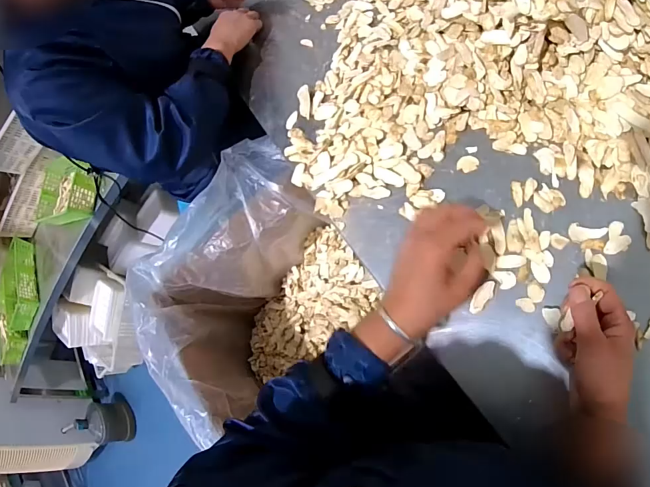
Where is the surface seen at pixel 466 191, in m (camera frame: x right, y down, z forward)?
(0.161, -0.060, 0.443)

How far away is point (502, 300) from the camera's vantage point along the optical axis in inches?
15.67

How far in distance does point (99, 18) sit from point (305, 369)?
25.32 inches

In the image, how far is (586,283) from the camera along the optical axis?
0.999 feet

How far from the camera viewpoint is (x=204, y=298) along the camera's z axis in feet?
2.957

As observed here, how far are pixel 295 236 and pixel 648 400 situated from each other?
0.721m

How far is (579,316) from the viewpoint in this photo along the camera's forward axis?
29.0 centimetres

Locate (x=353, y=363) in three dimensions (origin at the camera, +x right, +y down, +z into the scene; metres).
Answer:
(0.024, 0.109, 0.360)

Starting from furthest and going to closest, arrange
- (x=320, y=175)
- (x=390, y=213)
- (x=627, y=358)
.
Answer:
(x=320, y=175)
(x=390, y=213)
(x=627, y=358)

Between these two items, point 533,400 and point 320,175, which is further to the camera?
point 320,175

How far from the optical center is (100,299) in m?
1.515

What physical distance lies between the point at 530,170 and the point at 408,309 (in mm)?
213

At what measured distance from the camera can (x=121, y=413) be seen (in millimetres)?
2039

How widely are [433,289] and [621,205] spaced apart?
231mm

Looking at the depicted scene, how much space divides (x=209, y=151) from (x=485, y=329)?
1.929ft

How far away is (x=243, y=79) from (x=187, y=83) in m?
0.161

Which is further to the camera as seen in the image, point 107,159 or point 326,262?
point 326,262

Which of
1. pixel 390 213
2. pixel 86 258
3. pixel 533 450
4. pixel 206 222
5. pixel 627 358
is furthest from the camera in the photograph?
pixel 86 258

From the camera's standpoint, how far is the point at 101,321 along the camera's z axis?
150.7 cm

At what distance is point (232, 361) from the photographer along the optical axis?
936 millimetres

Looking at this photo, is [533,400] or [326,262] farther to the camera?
[326,262]

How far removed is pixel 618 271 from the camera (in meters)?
0.340

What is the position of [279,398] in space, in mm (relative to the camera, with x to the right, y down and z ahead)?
(-49, 152, 382)
